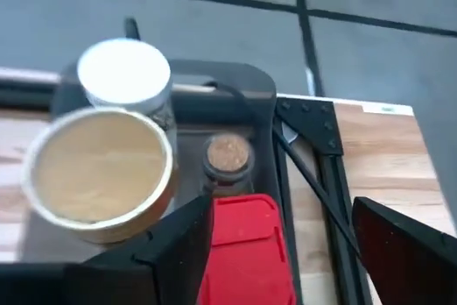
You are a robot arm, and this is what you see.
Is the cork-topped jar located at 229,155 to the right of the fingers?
No.
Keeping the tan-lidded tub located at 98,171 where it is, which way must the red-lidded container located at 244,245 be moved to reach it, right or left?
Left.
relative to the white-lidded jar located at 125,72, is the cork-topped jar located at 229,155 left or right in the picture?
Right.
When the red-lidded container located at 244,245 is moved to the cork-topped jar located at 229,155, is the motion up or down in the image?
Up.
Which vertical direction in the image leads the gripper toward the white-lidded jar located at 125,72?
Up.
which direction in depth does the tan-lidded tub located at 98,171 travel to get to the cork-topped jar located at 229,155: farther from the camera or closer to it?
Farther.
